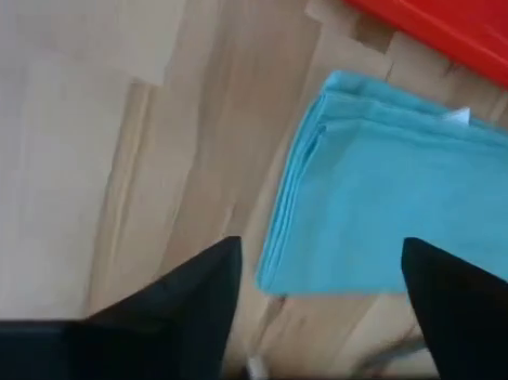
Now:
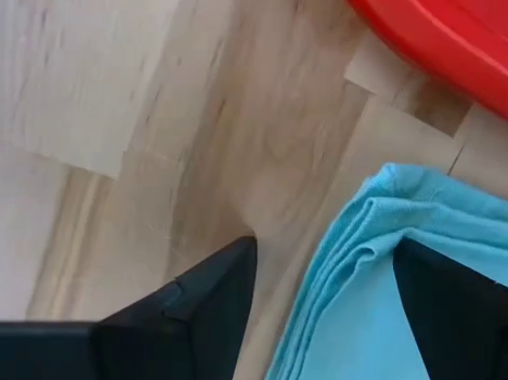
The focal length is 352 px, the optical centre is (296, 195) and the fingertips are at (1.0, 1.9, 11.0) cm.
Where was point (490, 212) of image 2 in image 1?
[414, 107]
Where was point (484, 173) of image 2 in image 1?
[412, 81]
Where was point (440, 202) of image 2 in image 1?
[376, 99]
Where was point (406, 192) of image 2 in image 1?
[349, 89]
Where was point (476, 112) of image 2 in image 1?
[398, 36]
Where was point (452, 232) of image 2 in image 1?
[387, 120]
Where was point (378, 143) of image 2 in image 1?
[333, 56]
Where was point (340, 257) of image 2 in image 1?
[313, 134]
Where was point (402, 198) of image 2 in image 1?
[346, 93]
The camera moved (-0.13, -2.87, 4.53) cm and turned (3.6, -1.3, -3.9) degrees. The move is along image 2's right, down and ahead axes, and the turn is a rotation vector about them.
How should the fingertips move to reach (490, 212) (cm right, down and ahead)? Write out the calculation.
Same point in image 1: (414, 107)
Lens distortion: small
With the camera's turn undone = (414, 107) rotated by (-3.6, 1.3, 3.9) degrees = (426, 138)
Parallax in y = 138 - 212 = -74 px
Pixels from centre = 138 - 195 = -57 px
Depth = (focal length · move down - pixels from centre · move ahead) / parallax = (352 · (-2.87) - (-57) · 4.53) / (-74) = (-1010.24 - (-258.21)) / (-74) = -752.03 / (-74) = 10.2 cm
Right of the camera = (x - centre x) · depth / focal length = (490 - 296) · 10.2 / 352 = 5.6 cm
Down from the camera = (y - centre y) · depth / focal length = (212 - 195) · 10.2 / 352 = 0.5 cm
From the fingertips = (right, down, depth) - fingertips = (5.6, 0.5, 10.2) - (1.0, 1.9, 11.0) = (4.6, -1.4, -0.8) cm
Between the fingers? maybe
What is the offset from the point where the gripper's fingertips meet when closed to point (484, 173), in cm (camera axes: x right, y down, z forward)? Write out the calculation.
Same point in image 1: (412, 81)
Lens distortion: small
With the camera's turn undone = (412, 81) rotated by (-3.6, 1.3, 3.9) degrees = (426, 112)
Parallax in y = 112 - 173 = -61 px
Pixels from centre = 112 - 195 = -83 px
Depth = (focal length · move down - pixels from centre · move ahead) / parallax = (352 · (-2.87) - (-83) · 4.53) / (-61) = (-1010.24 - (-375.99)) / (-61) = -634.25 / (-61) = 10.4 cm
Right of the camera = (x - centre x) · depth / focal length = (484 - 296) · 10.4 / 352 = 5.6 cm
Down from the camera = (y - centre y) · depth / focal length = (173 - 195) · 10.4 / 352 = -0.7 cm
From the fingertips = (right, down, depth) - fingertips = (5.6, -0.7, 10.4) - (1.0, 1.9, 11.0) = (4.6, -2.6, -0.6) cm
Between the fingers? no
